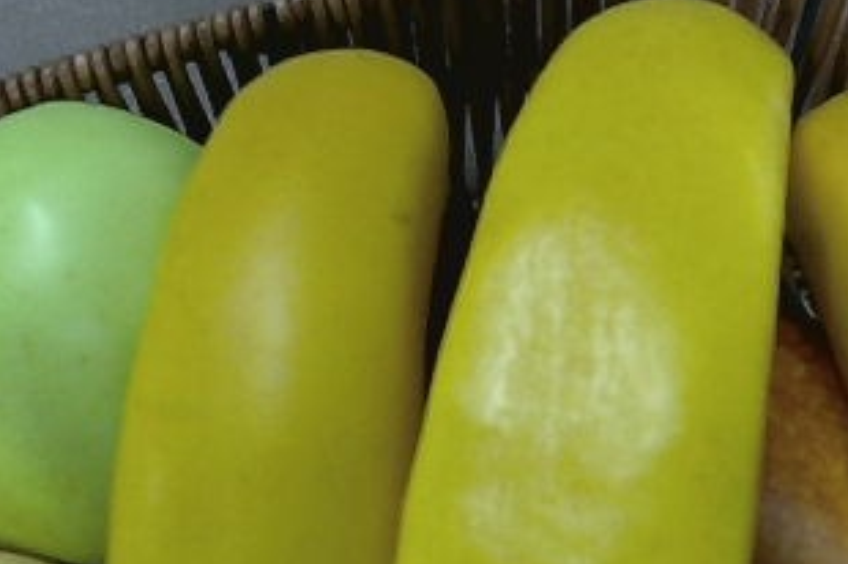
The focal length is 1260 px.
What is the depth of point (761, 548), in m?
0.16
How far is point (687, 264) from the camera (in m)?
0.13
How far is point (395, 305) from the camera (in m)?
0.14
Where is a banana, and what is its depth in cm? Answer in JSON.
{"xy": [573, 557], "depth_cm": 12.3}
